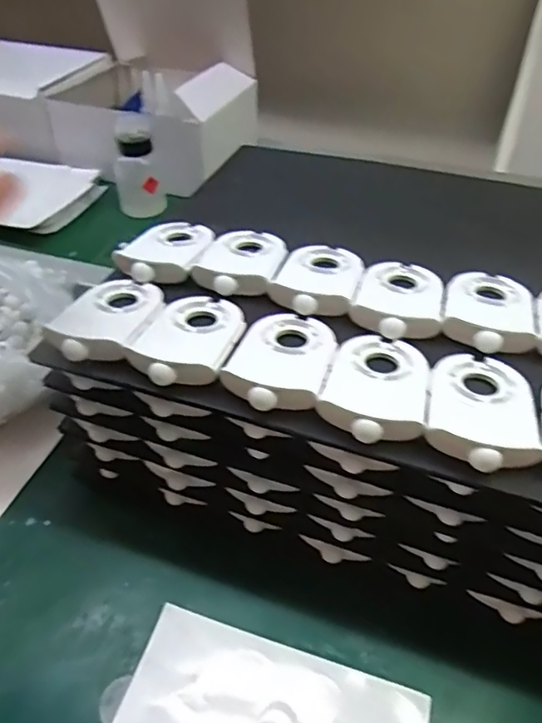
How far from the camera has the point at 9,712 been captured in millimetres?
326

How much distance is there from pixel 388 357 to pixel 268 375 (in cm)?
8.0

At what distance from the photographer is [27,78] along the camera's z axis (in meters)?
1.003

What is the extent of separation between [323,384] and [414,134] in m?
1.712

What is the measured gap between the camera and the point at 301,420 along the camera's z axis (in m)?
0.320

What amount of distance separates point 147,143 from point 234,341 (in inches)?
19.35

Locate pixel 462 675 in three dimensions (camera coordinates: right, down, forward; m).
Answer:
(0.122, 0.200, 0.361)

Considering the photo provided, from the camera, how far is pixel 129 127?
28.46 inches

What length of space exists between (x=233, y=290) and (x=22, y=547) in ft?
0.781

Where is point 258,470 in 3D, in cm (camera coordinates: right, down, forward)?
(-0.8, 7.0, 35.9)

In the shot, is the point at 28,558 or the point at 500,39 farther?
the point at 500,39

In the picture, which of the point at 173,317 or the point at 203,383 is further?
the point at 173,317

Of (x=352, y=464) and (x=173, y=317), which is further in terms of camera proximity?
(x=173, y=317)

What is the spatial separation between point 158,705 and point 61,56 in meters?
1.141

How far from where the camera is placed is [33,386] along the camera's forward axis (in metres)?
0.455

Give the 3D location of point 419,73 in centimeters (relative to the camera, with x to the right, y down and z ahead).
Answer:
(45.0, -87.4, 171.5)

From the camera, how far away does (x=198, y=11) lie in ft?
2.689

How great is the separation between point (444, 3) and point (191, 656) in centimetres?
181.1

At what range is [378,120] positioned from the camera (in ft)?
5.927

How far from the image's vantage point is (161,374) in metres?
0.327

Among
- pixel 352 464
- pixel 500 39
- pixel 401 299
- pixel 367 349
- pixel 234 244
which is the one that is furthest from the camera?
pixel 500 39

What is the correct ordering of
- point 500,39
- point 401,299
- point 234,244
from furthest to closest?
1. point 500,39
2. point 234,244
3. point 401,299

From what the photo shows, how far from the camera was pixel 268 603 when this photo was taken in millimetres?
410
